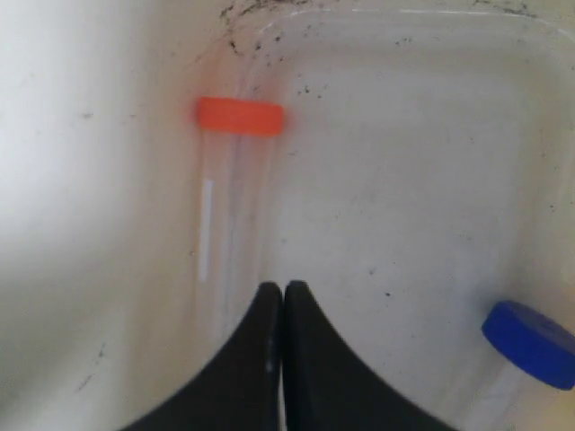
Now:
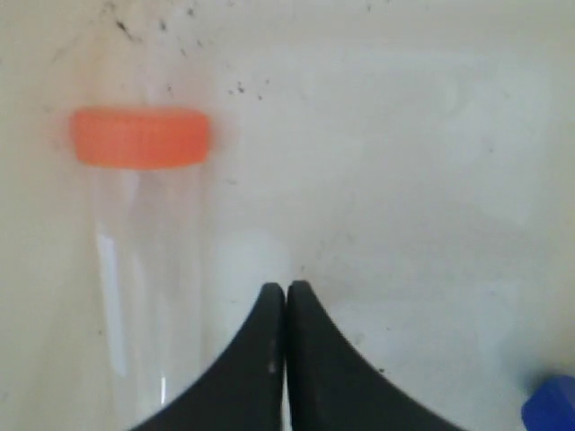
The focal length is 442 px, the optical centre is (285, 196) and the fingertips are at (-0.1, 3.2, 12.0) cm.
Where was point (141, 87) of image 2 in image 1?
[238, 86]
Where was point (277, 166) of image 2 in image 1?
[327, 143]
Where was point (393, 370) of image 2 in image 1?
[395, 293]
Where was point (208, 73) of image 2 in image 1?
[286, 79]
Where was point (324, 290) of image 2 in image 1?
[349, 233]
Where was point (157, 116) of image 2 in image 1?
[251, 103]
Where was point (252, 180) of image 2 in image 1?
[310, 151]
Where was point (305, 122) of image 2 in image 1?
[349, 114]
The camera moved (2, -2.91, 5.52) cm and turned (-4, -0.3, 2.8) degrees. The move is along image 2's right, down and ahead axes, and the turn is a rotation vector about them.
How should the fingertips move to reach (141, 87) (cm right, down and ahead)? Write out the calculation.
Match in image 1: (238, 86)
Lens distortion: small
Corrected for the turn = (238, 86) rotated by (4, 0.3, -2.8) degrees = (233, 55)
Shift in x = 233 − 141 = 92 px
Pixels from centre = 233 − 285 = -52 px
Depth = (focal length × move right − pixels from centre × move ahead) / shift = (442 × 2 − (-52) × 5.52) / 92 = (884 − (-287.04)) / 92 = 1171.04 / 92 = 12.7 cm
Right of the camera = (x − centre x) × depth / focal length = (141 − 285) × 12.7 / 442 = -4.1 cm
Down from the camera = (y − centre y) × depth / focal length = (87 − 196) × 12.7 / 442 = -3.1 cm
From the fingertips = (right, down, depth) − fingertips = (-4.1, -3.1, 12.7) − (-0.1, 3.2, 12.0) = (-4.0, -6.3, 0.7) cm
Would the fingertips close on that exact spot? no
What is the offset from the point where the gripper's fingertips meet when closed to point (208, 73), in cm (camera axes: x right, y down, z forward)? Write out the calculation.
Match in image 1: (286, 79)
Lens distortion: small
Corrected for the turn = (286, 79) rotated by (4, 0.3, -2.8) degrees = (282, 45)
Shift in x = 282 − 208 = 74 px
Pixels from centre = 282 − 285 = -3 px
Depth = (focal length × move right − pixels from centre × move ahead) / shift = (442 × 2 − (-3) × 5.52) / 74 = (884 − (-16.56)) / 74 = 900.56 / 74 = 12.2 cm
Right of the camera = (x − centre x) × depth / focal length = (208 − 285) × 12.2 / 442 = -2.1 cm
Down from the camera = (y − centre y) × depth / focal length = (73 − 196) × 12.2 / 442 = -3.4 cm
From the fingertips = (right, down, depth) − fingertips = (-2.1, -3.4, 12.2) − (-0.1, 3.2, 12.0) = (-2.0, -6.6, 0.2) cm
Would the fingertips close on that exact spot? no
